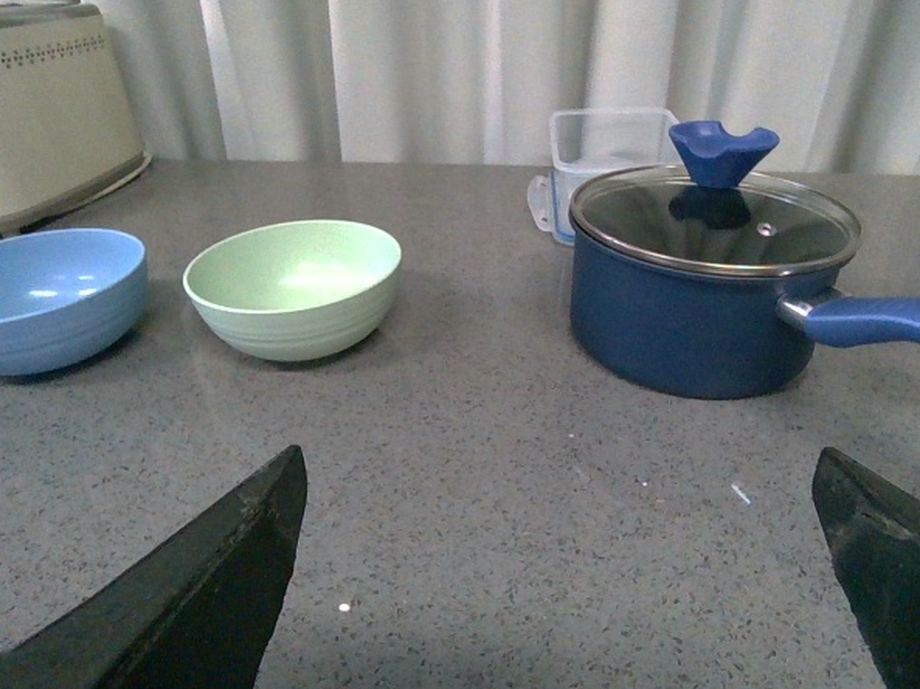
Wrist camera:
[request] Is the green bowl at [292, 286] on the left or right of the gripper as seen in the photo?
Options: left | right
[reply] left
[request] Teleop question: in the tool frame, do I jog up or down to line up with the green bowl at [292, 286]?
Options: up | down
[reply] down
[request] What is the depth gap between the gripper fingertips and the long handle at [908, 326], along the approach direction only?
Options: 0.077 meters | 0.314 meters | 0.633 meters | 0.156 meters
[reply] 0.156 meters
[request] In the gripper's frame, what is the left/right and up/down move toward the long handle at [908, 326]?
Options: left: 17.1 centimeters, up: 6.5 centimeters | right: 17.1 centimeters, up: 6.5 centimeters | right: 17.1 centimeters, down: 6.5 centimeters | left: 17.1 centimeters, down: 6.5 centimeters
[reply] right: 17.1 centimeters, down: 6.5 centimeters
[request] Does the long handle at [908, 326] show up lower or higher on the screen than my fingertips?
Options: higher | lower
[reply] higher
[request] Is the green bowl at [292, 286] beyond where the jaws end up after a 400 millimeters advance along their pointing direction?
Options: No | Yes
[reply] No
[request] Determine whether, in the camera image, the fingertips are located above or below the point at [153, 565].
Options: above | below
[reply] above
